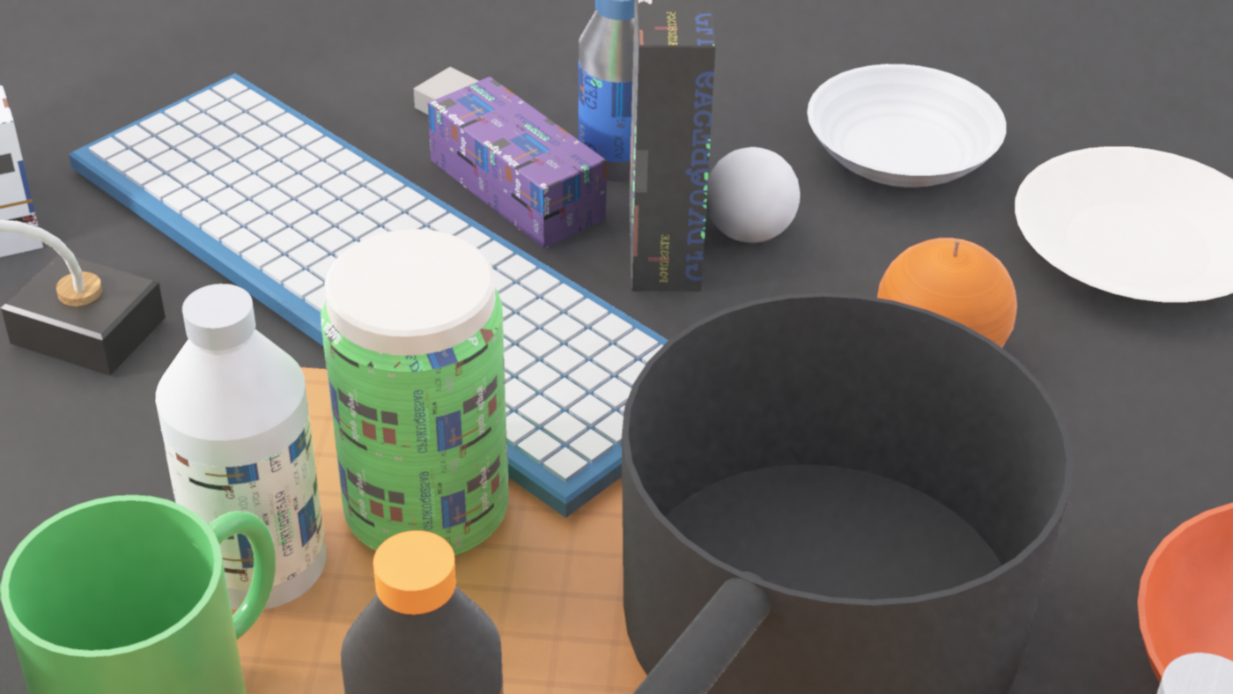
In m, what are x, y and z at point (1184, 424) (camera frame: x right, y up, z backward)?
(0.308, -0.042, -1.010)

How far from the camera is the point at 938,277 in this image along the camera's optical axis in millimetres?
995

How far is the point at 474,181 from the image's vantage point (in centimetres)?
115.0

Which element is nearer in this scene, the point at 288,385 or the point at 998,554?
the point at 288,385

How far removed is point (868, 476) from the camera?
3.172ft

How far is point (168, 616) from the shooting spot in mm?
850

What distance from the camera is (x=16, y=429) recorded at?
0.99 meters

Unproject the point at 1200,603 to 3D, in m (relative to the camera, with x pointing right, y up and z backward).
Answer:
(0.279, -0.122, -0.887)

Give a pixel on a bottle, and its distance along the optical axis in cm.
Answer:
(243, 440), 82.4 cm

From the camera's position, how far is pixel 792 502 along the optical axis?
0.95 m

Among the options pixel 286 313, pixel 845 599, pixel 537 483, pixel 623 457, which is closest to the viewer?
pixel 845 599

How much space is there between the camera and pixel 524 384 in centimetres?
100.1

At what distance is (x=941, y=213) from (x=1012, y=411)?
0.965 feet

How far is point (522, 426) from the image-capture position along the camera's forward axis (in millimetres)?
972

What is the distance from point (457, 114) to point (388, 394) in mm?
343

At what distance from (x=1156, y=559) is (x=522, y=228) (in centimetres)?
43.9

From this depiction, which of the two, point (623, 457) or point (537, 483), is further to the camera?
point (537, 483)

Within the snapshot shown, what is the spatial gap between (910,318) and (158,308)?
0.43 metres
